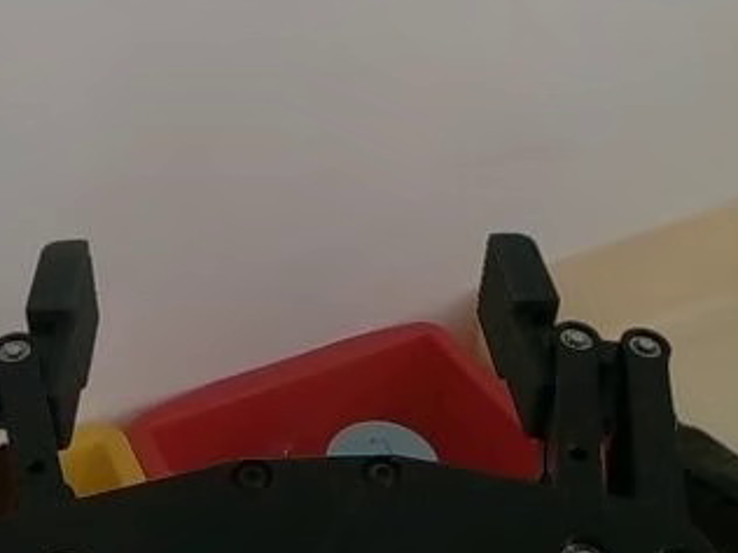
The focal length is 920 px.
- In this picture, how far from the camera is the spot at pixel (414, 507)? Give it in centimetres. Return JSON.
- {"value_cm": 11.8}
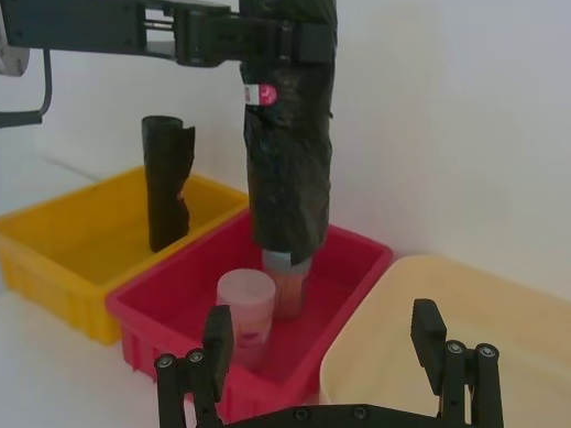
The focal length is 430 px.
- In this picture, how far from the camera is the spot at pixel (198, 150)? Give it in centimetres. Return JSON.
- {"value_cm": 58.3}
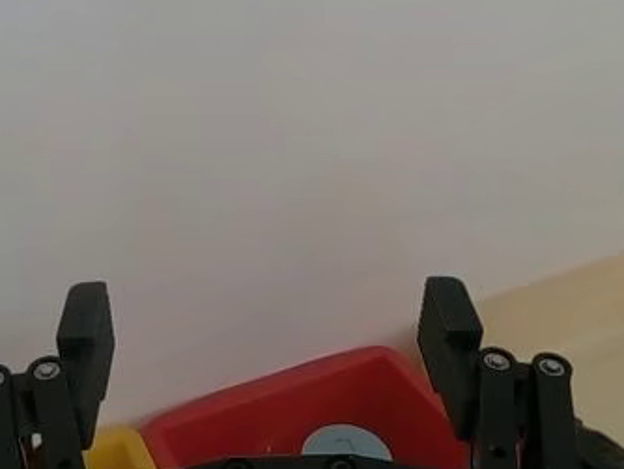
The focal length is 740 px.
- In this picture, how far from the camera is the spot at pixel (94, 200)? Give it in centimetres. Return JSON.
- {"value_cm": 34.6}
